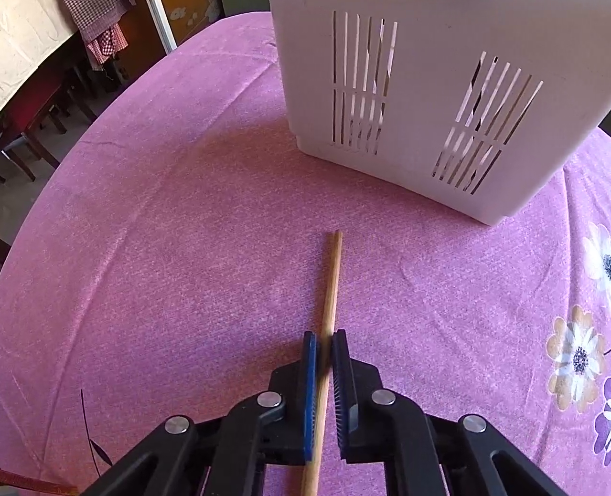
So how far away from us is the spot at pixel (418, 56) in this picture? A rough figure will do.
Somewhere near 0.08 metres.
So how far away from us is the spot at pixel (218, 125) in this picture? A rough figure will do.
Somewhere near 0.19 metres.
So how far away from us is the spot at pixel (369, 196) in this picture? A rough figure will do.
Somewhere near 0.16 metres.
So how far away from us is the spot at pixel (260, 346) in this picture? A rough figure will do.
Somewhere near 0.13 metres.
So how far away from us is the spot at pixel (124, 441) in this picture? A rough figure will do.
Somewhere near 0.11 metres.
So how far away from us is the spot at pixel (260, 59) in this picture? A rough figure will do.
Somewhere near 0.23 metres.
